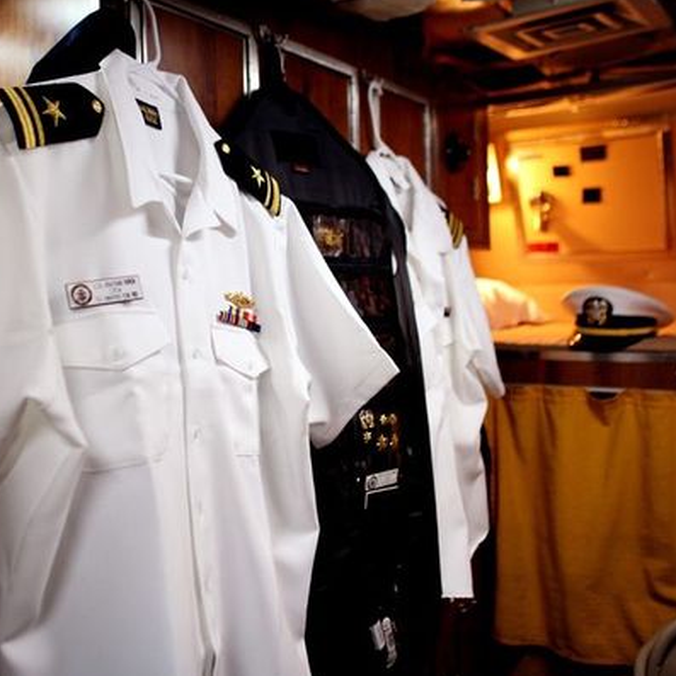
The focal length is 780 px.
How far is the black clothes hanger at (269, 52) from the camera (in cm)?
236.7
